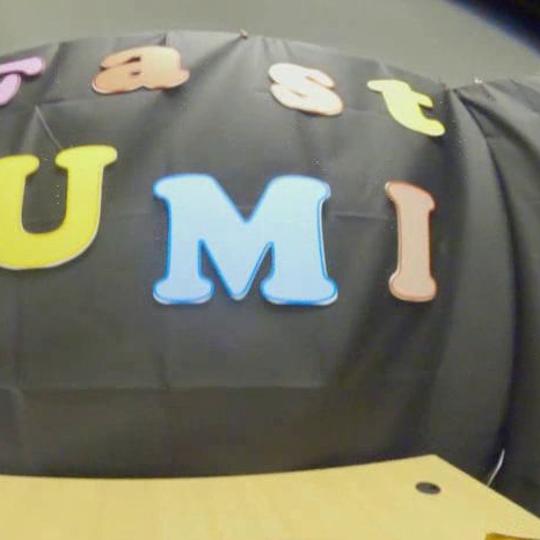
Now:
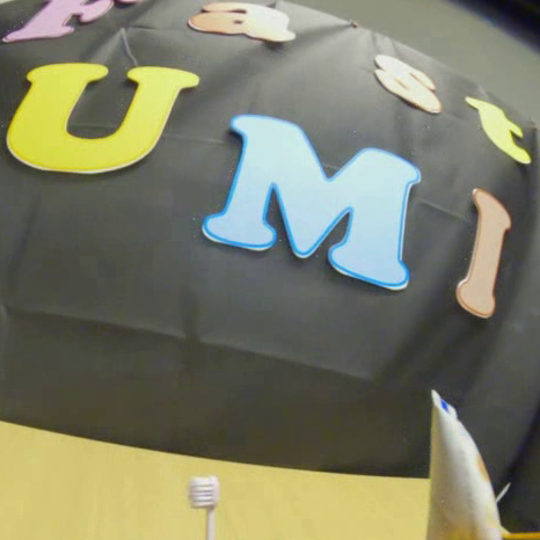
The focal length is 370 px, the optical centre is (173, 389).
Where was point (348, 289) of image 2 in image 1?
[285, 314]
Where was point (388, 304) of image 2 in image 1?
[325, 317]
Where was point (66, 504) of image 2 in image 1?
[92, 527]
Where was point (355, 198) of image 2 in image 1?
[273, 232]
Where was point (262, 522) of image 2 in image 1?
[246, 521]
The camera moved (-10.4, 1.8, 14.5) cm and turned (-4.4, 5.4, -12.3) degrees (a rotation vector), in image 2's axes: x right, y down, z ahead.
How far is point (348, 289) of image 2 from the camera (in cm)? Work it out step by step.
Match in image 1: (285, 314)
Lens distortion: too large to triangulate
Depth by eye ≈ 57.3 cm
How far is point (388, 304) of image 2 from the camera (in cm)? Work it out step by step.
Match in image 1: (325, 317)
Lens distortion: too large to triangulate
Depth by eye ≈ 58.8 cm
